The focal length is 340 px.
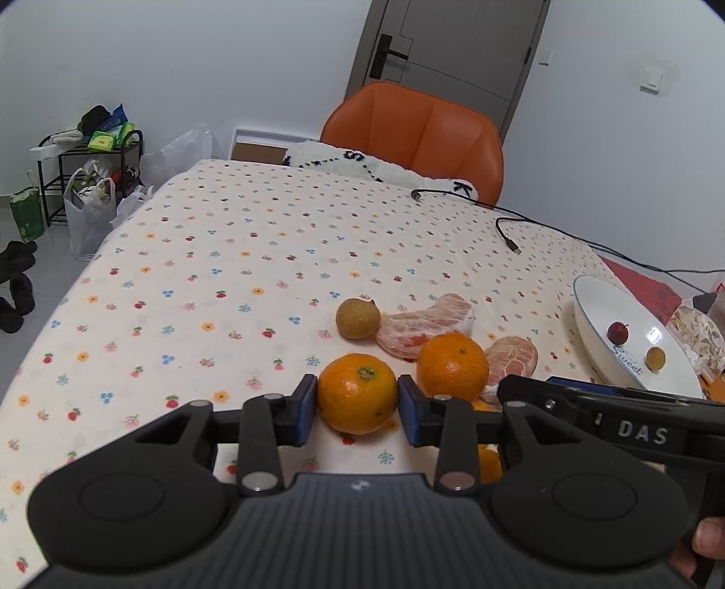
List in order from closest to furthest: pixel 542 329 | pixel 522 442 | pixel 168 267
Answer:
1. pixel 522 442
2. pixel 168 267
3. pixel 542 329

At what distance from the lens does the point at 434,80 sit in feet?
4.418

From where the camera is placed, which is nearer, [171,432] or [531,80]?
[171,432]

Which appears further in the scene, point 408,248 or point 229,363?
point 408,248

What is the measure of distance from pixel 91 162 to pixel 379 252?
165.5cm

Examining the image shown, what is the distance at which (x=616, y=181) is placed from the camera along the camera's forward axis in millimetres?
880

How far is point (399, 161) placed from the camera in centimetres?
83.1

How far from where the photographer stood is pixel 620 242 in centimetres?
88.4

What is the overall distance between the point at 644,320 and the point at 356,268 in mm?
356

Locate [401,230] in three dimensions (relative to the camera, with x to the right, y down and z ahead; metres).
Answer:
(0.044, -0.078, 0.356)

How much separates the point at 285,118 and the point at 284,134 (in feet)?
0.263

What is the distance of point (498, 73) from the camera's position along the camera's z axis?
1325 millimetres

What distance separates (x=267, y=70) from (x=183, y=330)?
155.1 centimetres

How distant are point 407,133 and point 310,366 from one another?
2.607 ft

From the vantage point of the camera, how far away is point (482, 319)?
0.862 feet

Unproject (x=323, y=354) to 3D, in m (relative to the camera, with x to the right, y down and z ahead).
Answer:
(-0.021, 0.030, 0.194)

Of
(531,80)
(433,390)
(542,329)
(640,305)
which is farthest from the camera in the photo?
(531,80)

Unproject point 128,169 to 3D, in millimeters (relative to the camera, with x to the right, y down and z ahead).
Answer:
(-1118, -644, 1254)

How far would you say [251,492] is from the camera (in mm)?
56

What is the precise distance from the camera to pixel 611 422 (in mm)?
102

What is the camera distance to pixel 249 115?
53.79 inches

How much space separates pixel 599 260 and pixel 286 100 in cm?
144.3

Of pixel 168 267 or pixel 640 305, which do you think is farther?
pixel 640 305
